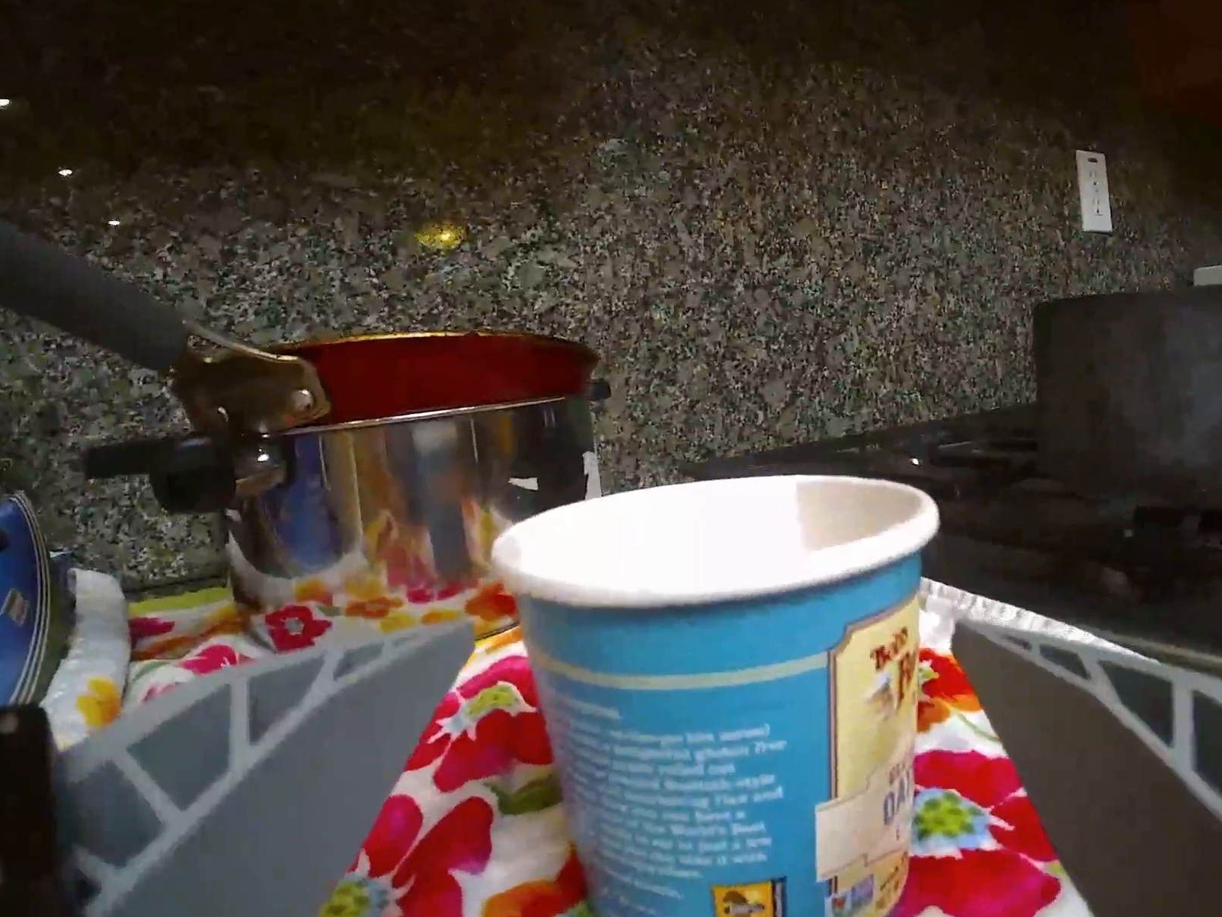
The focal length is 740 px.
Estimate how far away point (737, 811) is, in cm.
11.7
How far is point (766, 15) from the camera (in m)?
0.708
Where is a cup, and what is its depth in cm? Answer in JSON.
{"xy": [721, 630], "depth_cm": 11.0}
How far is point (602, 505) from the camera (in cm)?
18.0
